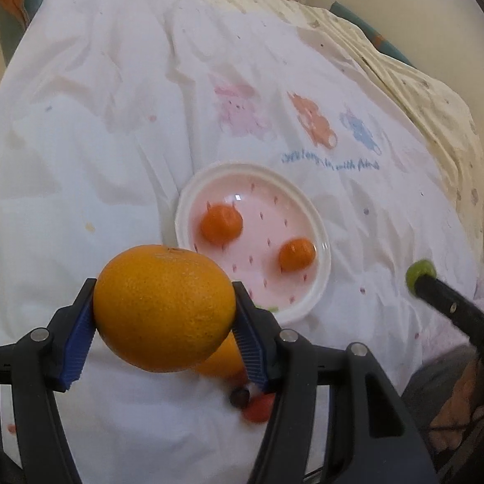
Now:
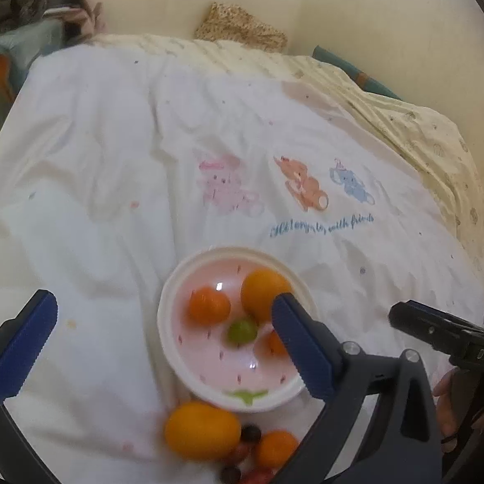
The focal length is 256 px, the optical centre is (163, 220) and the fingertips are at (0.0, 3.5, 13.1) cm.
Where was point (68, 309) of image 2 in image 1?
[86, 214]
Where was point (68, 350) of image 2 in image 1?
[87, 252]
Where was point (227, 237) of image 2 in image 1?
[241, 156]
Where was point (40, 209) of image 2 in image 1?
[57, 120]
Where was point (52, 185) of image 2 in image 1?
[68, 99]
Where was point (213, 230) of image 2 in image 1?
[227, 148]
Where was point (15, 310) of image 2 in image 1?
[31, 220]
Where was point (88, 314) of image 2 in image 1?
[106, 218]
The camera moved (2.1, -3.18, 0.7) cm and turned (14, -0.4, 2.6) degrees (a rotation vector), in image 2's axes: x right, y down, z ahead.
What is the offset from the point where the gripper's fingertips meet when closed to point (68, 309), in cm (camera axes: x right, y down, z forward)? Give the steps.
Match in image 1: (86, 214)
Lens distortion: too large to triangulate
Estimated depth ≈ 22.4 cm
Right of the camera ≈ -9.1 cm
Down from the camera ≈ 8.6 cm
From the fingertips = (right, down, depth) − fingertips = (-9.1, 8.6, 22.4) − (0.0, 3.5, 13.1) = (-9.1, 5.1, 9.3) cm
Between the fingers? no
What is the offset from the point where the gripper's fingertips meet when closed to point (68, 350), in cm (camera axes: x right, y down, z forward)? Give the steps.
Match in image 1: (87, 252)
Lens distortion: too large to triangulate
Estimated depth ≈ 19.6 cm
Right of the camera ≈ -8.4 cm
Down from the camera ≈ 11.6 cm
From the fingertips = (right, down, depth) − fingertips = (-8.4, 11.6, 19.6) − (0.0, 3.5, 13.1) = (-8.4, 8.1, 6.5) cm
Between the fingers? no
